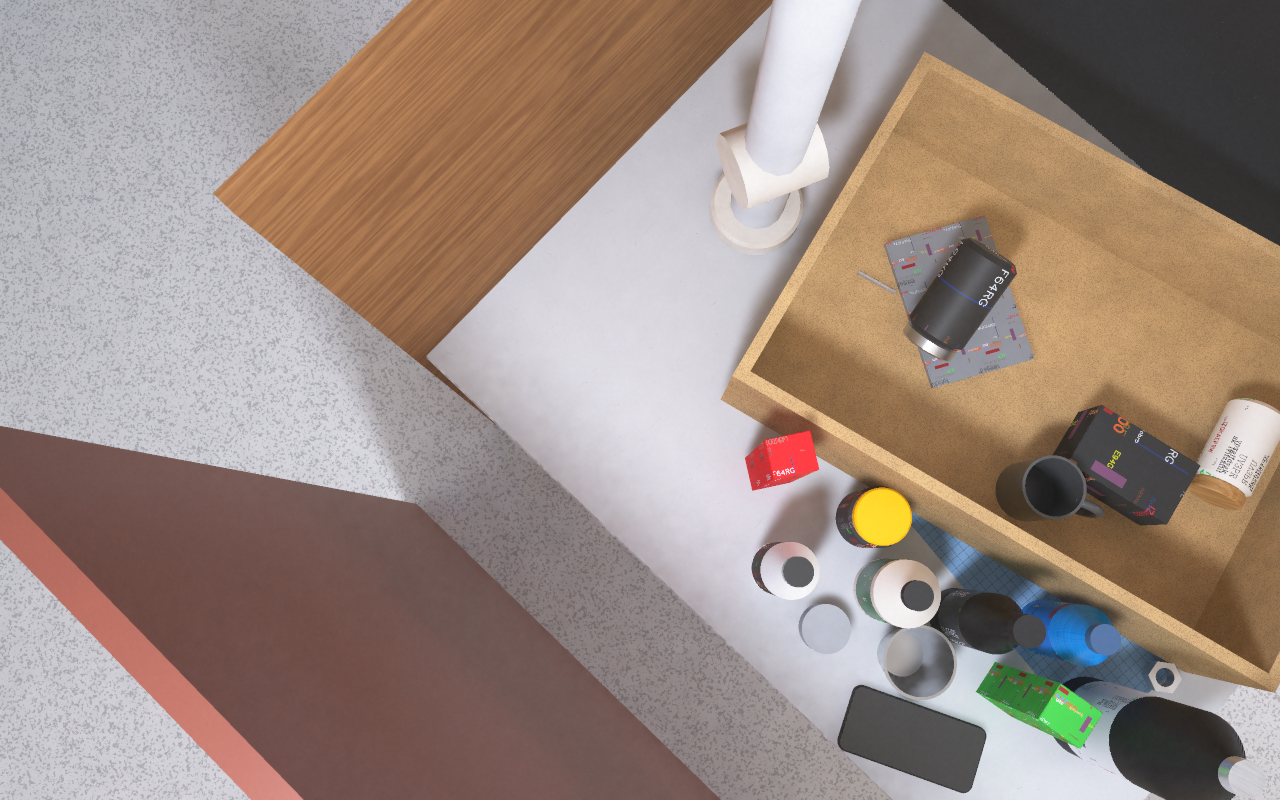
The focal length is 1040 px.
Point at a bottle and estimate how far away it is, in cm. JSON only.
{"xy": [986, 621], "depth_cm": 100.6}
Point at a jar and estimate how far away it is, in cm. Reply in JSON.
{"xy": [1236, 453], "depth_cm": 113.2}
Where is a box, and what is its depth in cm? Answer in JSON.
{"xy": [781, 460], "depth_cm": 99.1}
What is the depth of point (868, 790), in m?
1.823
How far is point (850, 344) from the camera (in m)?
1.213
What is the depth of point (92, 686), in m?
1.857
